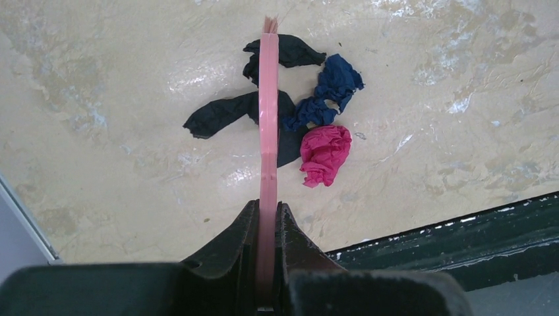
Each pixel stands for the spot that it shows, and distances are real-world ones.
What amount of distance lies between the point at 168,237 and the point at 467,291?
0.411 metres

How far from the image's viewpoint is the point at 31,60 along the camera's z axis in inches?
12.00

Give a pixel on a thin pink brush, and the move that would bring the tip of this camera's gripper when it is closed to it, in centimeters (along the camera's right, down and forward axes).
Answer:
(268,118), offset (0.0, -4.7, 0.1)

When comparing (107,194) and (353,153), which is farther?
(107,194)

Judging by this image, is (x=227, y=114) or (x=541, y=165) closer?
(x=227, y=114)

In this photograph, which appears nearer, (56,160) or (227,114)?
(227,114)

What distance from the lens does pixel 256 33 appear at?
0.953 ft

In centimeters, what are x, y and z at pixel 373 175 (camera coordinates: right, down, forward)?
(10.7, 1.8, 33.8)

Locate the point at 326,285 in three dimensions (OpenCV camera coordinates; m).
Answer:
(0.005, 0.014, 0.032)

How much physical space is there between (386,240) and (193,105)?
29.1cm

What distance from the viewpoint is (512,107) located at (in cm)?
30.7

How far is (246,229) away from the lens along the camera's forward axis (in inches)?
4.00

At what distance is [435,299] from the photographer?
0.102ft

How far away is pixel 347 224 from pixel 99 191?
0.317 m

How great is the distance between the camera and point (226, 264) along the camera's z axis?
7.1 centimetres

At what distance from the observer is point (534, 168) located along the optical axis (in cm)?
32.9

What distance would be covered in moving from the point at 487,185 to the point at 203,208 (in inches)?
13.78

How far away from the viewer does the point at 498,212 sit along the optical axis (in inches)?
13.64
